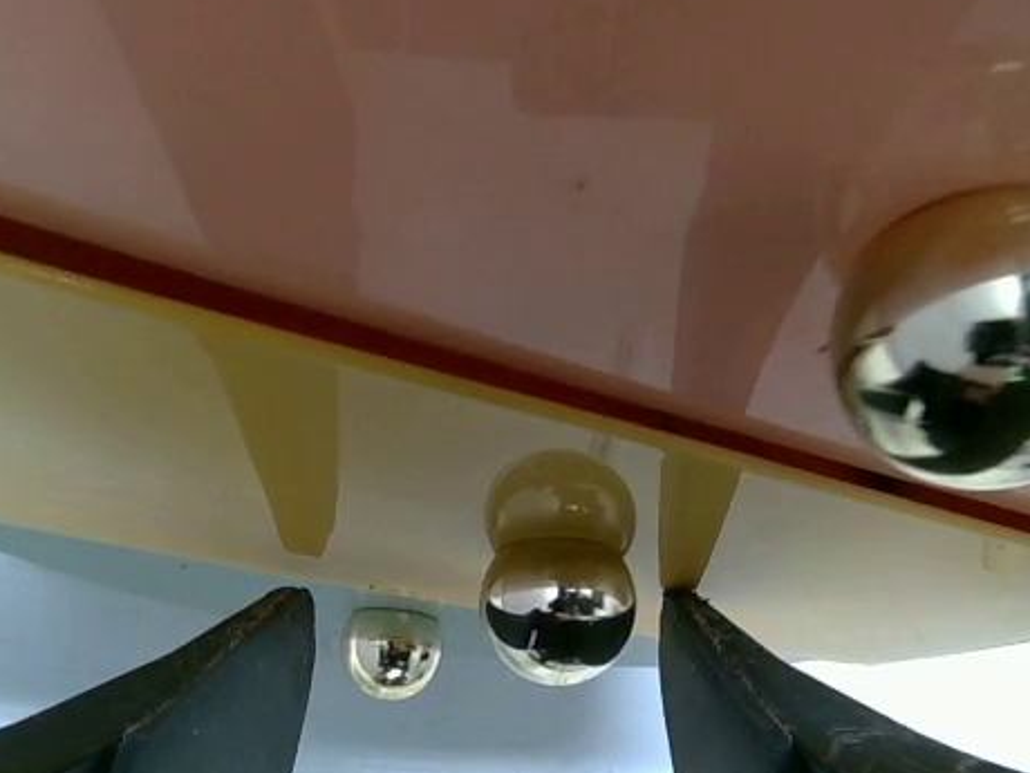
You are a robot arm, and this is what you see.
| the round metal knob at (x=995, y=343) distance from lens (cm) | 6.2 |
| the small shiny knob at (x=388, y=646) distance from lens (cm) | 19.3 |
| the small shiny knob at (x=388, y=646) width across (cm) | 2.1 |
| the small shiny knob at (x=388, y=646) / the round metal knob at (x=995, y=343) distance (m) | 0.151 |
